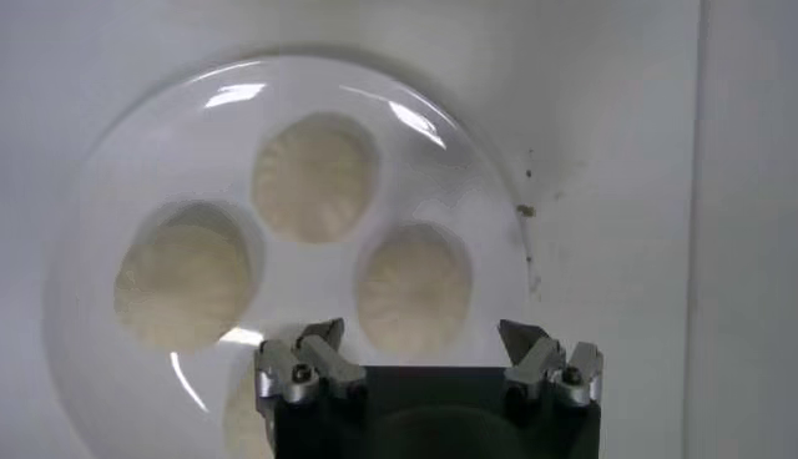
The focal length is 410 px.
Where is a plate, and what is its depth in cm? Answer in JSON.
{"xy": [142, 396], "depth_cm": 26.8}
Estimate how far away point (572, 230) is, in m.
0.31
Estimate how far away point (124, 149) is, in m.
0.26
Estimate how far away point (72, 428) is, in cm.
26.2
